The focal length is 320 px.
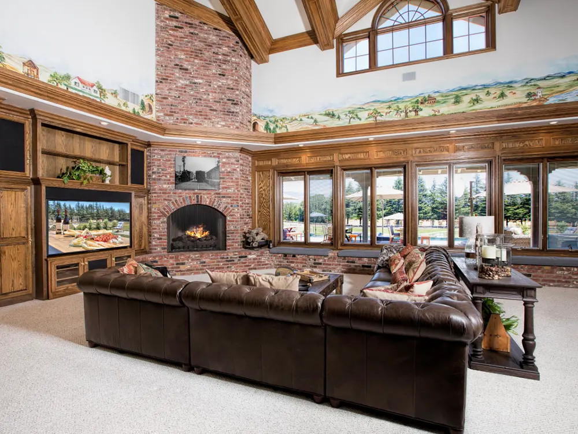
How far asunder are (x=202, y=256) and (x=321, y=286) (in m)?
3.79

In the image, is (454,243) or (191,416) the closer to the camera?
(191,416)

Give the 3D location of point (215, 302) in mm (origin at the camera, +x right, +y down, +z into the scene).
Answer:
(-553, 639, 2369)

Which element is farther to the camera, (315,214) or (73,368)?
(315,214)

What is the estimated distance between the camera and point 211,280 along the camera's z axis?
8.55 feet

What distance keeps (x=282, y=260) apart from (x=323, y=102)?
363cm

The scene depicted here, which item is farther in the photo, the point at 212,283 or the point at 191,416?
the point at 212,283

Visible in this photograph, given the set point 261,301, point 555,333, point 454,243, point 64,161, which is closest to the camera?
point 261,301

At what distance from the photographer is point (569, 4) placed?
17.5ft

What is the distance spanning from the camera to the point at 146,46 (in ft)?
20.1

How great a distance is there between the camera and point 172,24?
6445 millimetres

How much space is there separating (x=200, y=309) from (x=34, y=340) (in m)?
2.14

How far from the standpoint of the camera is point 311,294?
2.18m

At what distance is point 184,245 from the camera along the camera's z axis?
23.1 ft

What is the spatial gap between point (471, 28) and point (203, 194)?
20.6 ft

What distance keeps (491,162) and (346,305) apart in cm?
570

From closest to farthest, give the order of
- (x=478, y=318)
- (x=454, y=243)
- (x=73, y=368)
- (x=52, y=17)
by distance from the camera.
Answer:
(x=478, y=318) < (x=73, y=368) < (x=52, y=17) < (x=454, y=243)

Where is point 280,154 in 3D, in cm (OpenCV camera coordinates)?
(-21, -150, 755)

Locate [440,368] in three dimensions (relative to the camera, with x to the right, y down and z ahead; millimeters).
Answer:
(869, 872, 1815)

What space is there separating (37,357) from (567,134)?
8.22 meters

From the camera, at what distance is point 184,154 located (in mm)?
6875

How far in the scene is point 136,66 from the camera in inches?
234

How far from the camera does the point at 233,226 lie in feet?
23.7
